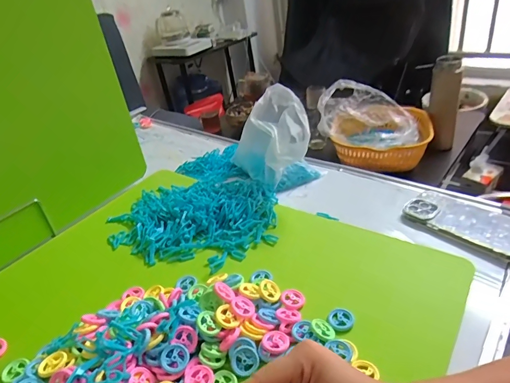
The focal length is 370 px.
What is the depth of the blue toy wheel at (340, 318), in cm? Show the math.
Edges: (326, 320), (355, 320)
Real span ≈ 3.3 cm
Apparent span = 355 - 326 = 29 px
Depth = focal length × real span / apparent span = 370 × 3.3 / 29 = 42.1 cm
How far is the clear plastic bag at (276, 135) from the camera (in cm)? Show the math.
Edges: (275, 83), (275, 189)
Real span ≈ 19.3 cm
Apparent span = 189 - 83 = 106 px
Depth = focal length × real span / apparent span = 370 × 19.3 / 106 = 67.4 cm
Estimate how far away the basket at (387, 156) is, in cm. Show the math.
Edges: (339, 160), (431, 122)
Real span ≈ 24.3 cm
Apparent span = √((431 - 339)² + (160 - 122)²) = 100 px
Depth = focal length × real span / apparent span = 370 × 24.3 / 100 = 89.9 cm
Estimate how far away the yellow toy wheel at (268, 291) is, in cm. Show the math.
Edges: (270, 279), (270, 302)
Real span ≈ 2.9 cm
Apparent span = 302 - 279 = 23 px
Depth = focal length × real span / apparent span = 370 × 2.9 / 23 = 46.7 cm
